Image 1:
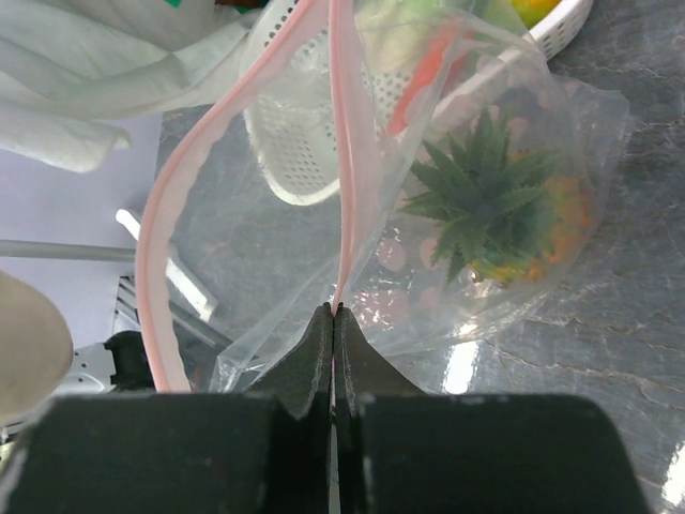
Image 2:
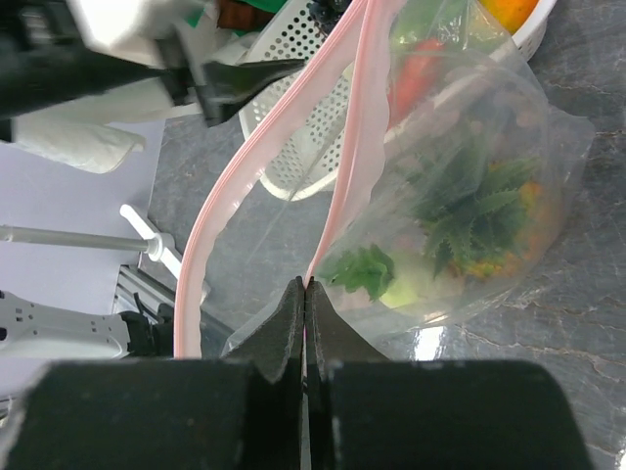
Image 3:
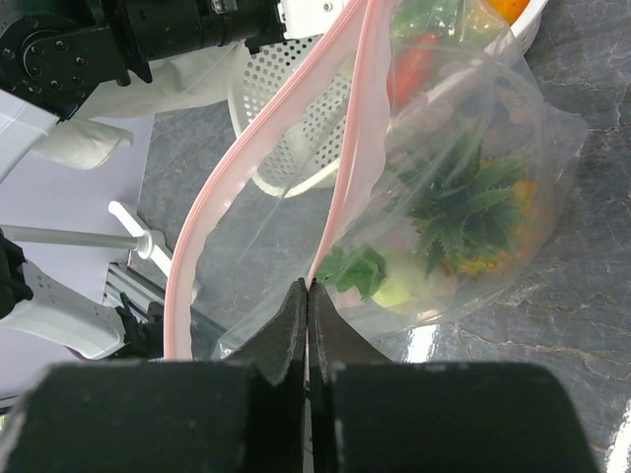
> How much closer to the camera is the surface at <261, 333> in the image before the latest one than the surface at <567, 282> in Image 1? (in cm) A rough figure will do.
25 cm
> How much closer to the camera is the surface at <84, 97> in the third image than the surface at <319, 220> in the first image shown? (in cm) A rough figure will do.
25 cm
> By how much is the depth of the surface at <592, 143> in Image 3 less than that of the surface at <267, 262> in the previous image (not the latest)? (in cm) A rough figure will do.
25 cm
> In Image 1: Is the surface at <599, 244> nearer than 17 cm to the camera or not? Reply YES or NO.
NO
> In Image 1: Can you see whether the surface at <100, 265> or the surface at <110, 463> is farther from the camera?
The surface at <100, 265>
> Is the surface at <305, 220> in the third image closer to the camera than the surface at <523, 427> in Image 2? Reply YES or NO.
NO
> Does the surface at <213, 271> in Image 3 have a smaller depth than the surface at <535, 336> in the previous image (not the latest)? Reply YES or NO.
NO
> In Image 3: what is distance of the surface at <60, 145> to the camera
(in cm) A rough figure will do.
34 cm
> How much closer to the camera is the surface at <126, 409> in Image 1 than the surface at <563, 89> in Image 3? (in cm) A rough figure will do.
31 cm
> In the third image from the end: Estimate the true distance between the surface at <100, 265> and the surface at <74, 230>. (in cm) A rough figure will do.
9 cm
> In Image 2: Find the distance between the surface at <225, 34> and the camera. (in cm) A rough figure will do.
62 cm
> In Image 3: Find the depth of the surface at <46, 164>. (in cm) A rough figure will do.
74 cm
